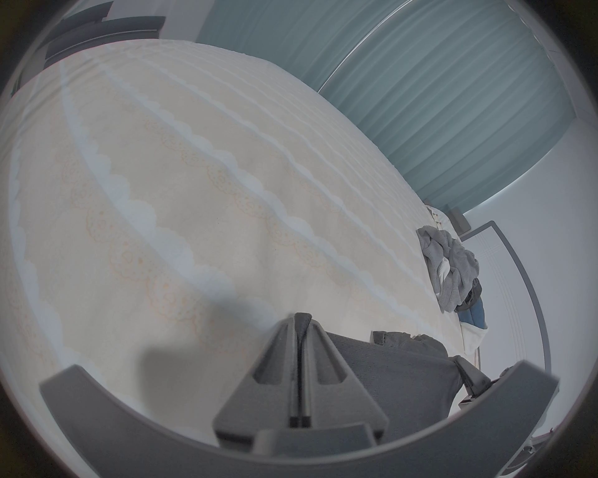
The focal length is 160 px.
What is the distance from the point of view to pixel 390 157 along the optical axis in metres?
1.151

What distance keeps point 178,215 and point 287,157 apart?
13.3 cm

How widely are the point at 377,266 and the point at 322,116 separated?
1.496 feet

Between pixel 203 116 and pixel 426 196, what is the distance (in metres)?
1.738

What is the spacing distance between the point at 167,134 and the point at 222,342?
156 millimetres

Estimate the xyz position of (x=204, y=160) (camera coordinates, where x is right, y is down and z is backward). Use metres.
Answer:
(-0.071, -0.061, -0.106)

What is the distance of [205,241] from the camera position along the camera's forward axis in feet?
0.272

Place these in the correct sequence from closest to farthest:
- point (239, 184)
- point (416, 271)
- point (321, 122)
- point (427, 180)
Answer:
point (239, 184) < point (416, 271) < point (321, 122) < point (427, 180)

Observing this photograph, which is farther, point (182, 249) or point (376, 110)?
point (376, 110)

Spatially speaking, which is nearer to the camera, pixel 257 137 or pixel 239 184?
pixel 239 184

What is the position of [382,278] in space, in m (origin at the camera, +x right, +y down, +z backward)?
(0.097, 0.044, -0.169)

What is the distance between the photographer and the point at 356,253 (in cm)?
15.9

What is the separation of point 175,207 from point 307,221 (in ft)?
0.327

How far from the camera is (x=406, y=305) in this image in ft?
0.578

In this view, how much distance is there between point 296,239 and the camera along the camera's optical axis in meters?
0.122

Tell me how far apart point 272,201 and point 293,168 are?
6.3 cm

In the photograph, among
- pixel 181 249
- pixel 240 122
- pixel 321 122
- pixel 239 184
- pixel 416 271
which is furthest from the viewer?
pixel 321 122

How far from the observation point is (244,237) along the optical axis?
0.098 m

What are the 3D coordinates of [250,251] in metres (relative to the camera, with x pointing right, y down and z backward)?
(-0.029, 0.007, -0.097)

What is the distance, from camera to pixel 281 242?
113mm

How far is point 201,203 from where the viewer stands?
0.091 m

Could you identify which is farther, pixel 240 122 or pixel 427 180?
pixel 427 180

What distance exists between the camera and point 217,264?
8.2cm
